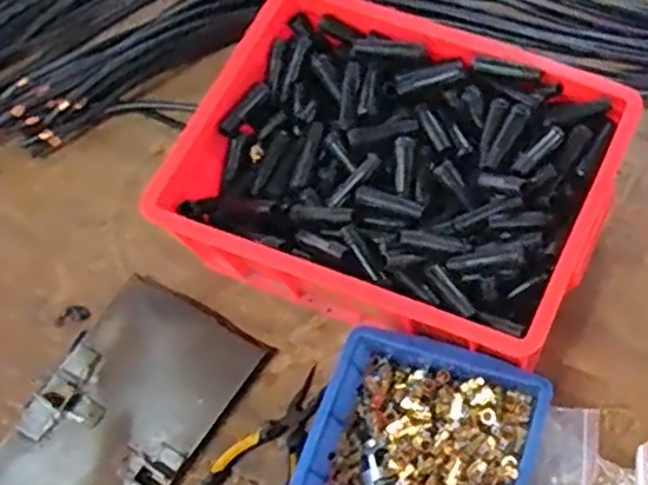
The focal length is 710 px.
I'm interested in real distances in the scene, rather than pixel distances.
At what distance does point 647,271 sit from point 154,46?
68.2 centimetres

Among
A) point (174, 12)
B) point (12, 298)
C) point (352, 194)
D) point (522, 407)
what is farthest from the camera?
point (174, 12)

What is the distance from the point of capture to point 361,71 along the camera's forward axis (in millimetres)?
769

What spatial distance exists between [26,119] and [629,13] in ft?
2.509

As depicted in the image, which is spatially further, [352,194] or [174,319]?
[174,319]

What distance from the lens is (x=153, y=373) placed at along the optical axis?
31.70 inches

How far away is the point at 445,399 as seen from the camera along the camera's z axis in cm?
67.9

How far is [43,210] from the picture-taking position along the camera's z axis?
36.82 inches

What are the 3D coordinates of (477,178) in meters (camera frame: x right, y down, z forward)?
(0.156, -0.064, 0.700)

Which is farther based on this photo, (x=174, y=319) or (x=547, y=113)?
(x=174, y=319)

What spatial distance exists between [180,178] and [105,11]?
40.1 cm

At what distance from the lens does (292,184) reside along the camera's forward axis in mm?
764

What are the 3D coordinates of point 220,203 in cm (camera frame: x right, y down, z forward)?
(-9.8, -3.8, 77.7)

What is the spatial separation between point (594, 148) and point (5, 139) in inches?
27.98

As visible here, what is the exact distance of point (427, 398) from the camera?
0.688 m

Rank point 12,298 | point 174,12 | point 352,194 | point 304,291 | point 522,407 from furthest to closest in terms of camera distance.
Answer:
point 174,12 > point 12,298 > point 304,291 > point 352,194 > point 522,407

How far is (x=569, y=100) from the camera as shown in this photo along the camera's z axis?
0.695m

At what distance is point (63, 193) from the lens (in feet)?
3.069

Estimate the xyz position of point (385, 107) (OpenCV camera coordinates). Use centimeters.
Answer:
(7.0, -14.0, 75.7)

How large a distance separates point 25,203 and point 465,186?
1.758 feet

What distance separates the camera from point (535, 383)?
2.104 feet

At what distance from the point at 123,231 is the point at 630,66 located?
0.647 meters

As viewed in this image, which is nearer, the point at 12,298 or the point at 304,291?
the point at 304,291
